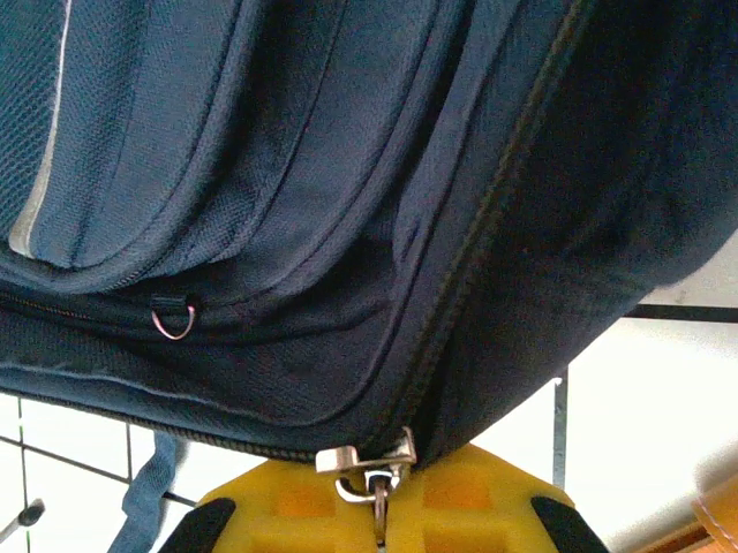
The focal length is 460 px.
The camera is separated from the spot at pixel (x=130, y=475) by 9.0 in.
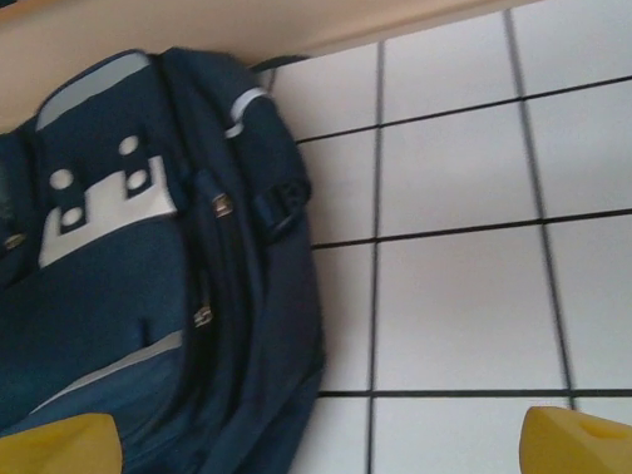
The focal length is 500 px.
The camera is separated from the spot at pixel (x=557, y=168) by 12.1 in.
